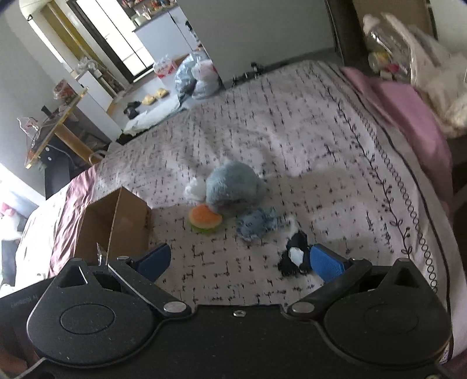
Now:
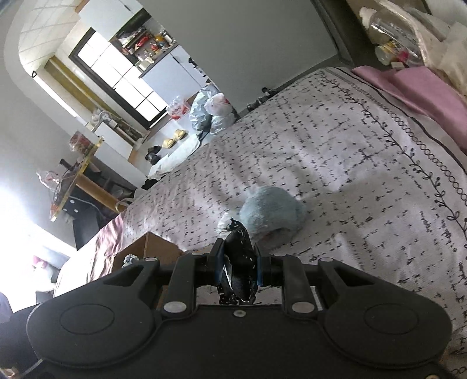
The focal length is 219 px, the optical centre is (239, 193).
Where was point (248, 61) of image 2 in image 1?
[244, 34]
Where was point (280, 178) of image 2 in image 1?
[248, 155]
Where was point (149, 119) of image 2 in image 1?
[134, 74]
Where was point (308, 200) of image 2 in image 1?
[269, 179]
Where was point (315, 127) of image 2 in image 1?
[290, 115]
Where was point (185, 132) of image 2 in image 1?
[168, 91]
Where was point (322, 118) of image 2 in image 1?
[298, 108]
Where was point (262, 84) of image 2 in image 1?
[253, 59]
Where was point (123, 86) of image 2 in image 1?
[114, 37]
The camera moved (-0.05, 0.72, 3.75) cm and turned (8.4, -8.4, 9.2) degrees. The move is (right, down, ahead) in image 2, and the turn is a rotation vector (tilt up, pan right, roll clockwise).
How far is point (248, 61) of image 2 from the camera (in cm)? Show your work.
Same point in image 1: (244, 34)
Lens distortion: too large to triangulate
Depth ~ 120.6 cm
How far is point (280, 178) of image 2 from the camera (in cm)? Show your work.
Same point in image 1: (248, 155)
Lens distortion: small
Without the rotation = (248, 155) rotated by (-8.4, 8.4, -9.2) degrees = (276, 184)
Shift in y = 184 - 178 = 6 px, too small to triangulate
Depth ~ 38.3 cm
